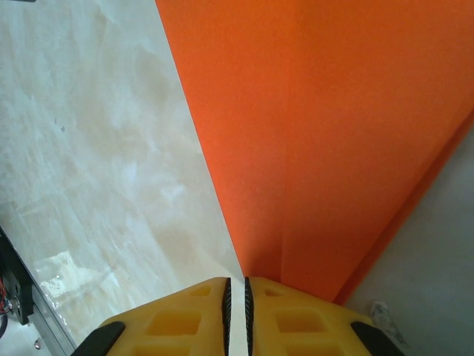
Operator: Is the orange sheet seen at x=331, y=107 leftward or rightward of the gripper?
Robot: right
Operator: Tell me whether the hand should shift up or down, as the wrist camera sees it, to point at the orange sheet seen at x=331, y=107.
Robot: up
